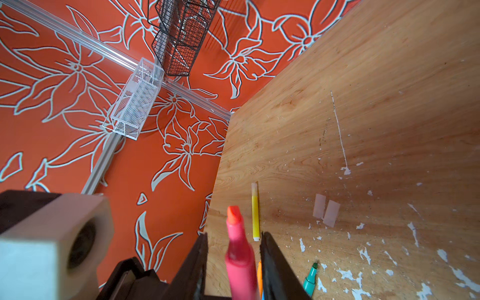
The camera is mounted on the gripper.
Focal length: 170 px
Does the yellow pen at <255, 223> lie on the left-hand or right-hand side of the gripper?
Right, I think.

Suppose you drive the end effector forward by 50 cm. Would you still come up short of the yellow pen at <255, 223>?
no

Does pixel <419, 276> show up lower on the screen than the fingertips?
Yes.

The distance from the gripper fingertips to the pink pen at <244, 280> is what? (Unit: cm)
2.0 cm away.

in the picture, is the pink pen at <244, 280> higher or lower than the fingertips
The pink pen at <244, 280> is lower in the picture.

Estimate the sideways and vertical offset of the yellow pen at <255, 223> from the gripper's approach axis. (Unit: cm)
It's 5.5 cm right and 25.0 cm down in the gripper's frame.

